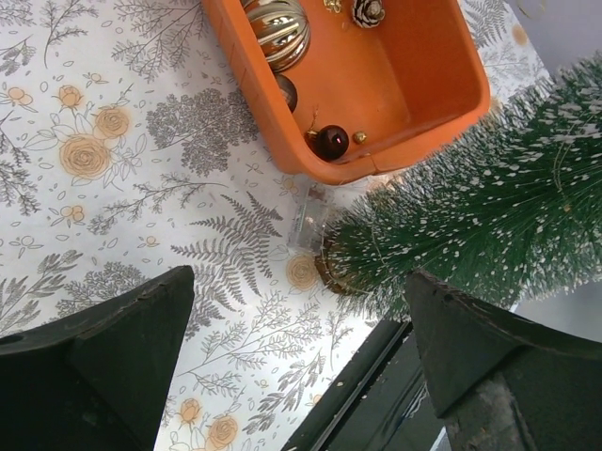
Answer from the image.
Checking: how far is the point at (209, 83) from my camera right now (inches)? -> 15.1 in
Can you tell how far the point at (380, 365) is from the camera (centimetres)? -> 43.7 cm
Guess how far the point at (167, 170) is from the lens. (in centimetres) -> 35.4 cm
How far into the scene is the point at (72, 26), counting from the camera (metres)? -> 0.333 m
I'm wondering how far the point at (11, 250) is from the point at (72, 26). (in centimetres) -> 20.9 cm
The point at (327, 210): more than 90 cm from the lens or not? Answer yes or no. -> No
